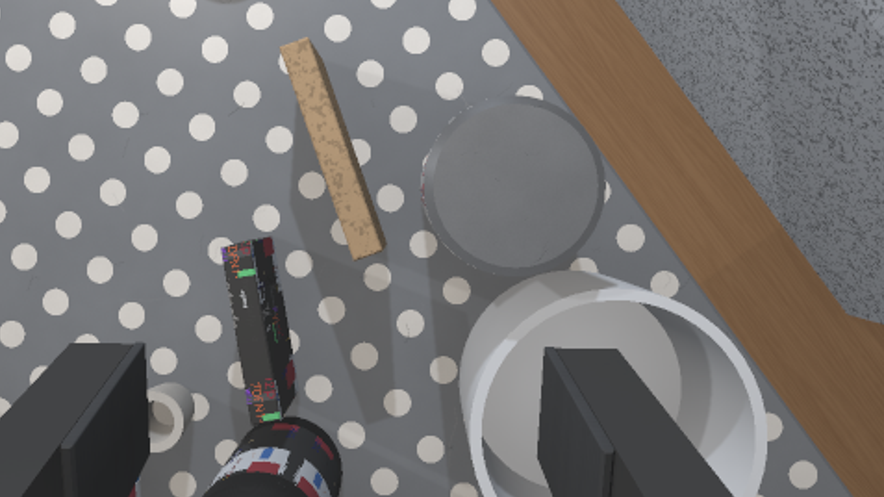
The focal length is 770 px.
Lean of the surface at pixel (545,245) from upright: 90°
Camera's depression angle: 85°
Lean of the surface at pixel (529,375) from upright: 90°
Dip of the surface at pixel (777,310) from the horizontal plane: 0°
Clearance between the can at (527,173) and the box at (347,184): 2.5 cm
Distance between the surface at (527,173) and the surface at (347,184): 9.0 cm
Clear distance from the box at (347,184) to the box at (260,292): 4.4 cm
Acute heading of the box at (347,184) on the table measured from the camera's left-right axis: 71°
